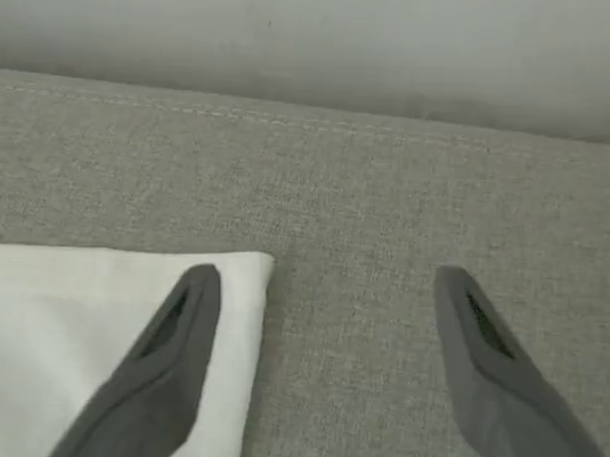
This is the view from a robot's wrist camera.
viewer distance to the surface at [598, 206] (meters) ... 0.206
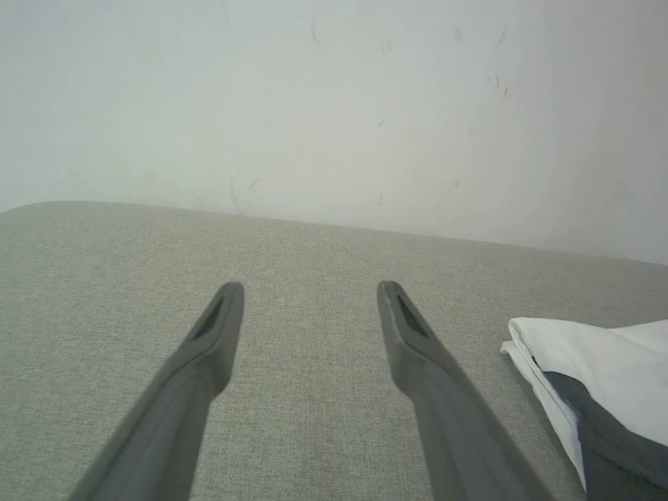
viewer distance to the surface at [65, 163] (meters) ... 0.562
